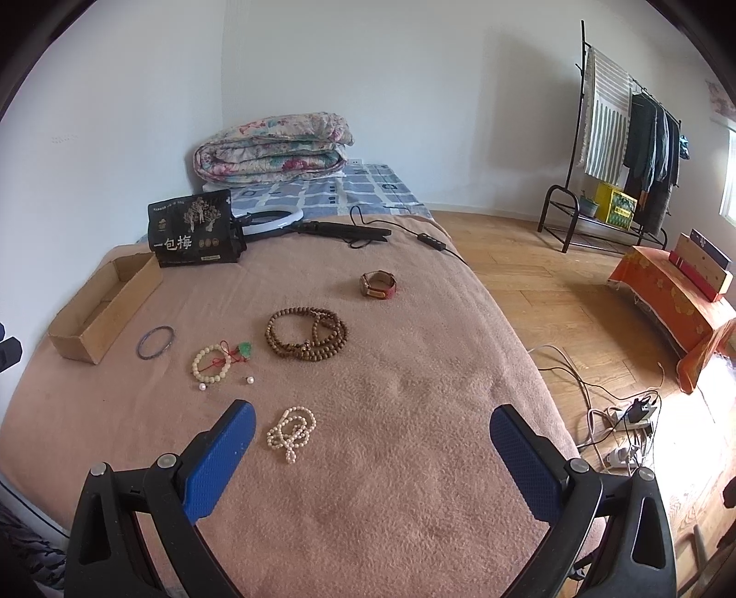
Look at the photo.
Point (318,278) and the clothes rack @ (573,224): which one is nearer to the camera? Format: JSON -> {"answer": "point (318,278)"}
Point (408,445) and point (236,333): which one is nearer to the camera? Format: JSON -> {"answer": "point (408,445)"}
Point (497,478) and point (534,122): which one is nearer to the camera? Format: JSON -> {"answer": "point (497,478)"}
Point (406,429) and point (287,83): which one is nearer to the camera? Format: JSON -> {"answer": "point (406,429)"}
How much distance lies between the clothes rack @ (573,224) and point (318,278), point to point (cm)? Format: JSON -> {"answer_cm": 165.4}
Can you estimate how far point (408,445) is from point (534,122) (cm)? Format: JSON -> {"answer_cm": 215.9}
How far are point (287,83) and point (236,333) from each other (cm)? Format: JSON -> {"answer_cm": 163.6}
